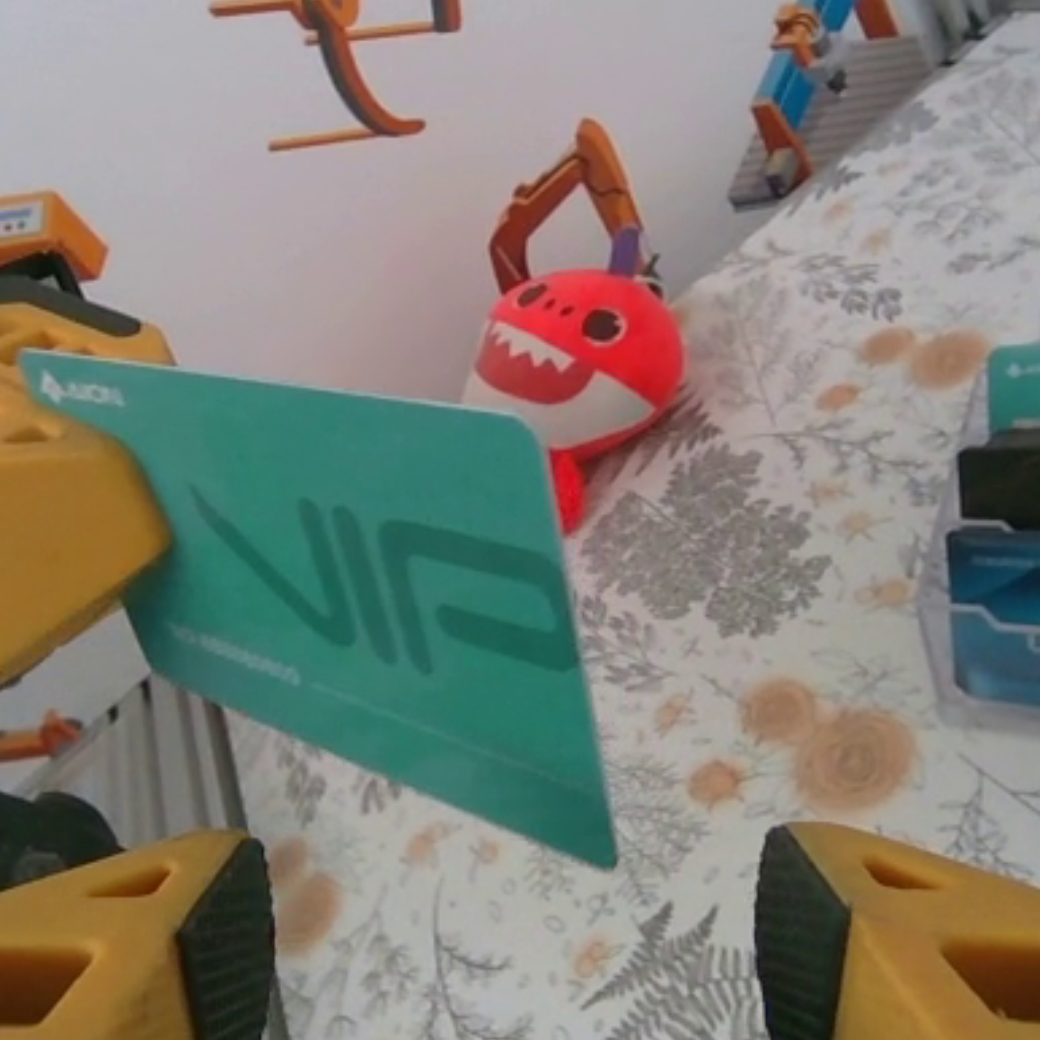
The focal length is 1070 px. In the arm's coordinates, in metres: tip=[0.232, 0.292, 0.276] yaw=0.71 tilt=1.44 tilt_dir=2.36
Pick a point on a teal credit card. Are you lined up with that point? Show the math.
Teal credit card: pixel (373, 591)
Spot straight below the gripper: below the picture
Gap right in the picture ≈ -0.010 m
Gap up in the picture ≈ 0.032 m
Picture right, in the arm's axes = (cos(yaw), sin(yaw)) = (cos(0.71), sin(0.71)) = (0.758, 0.652)
Picture up, in the arm's axes = (-sin(yaw), cos(yaw)) = (-0.652, 0.758)
Move = gap right × picture right + gap up × picture up = -0.010 × (0.758, 0.652) + 0.032 × (-0.652, 0.758) = (-0.028, 0.018) m
Target = tip + move = (0.232, 0.292) + (-0.028, 0.018) = (0.204, 0.310) m
Distance to move = √((-0.028)² + 0.018²) = 0.033 m
Lined up (within 0.02 m)? 0.033 ≥ 0.02, so no
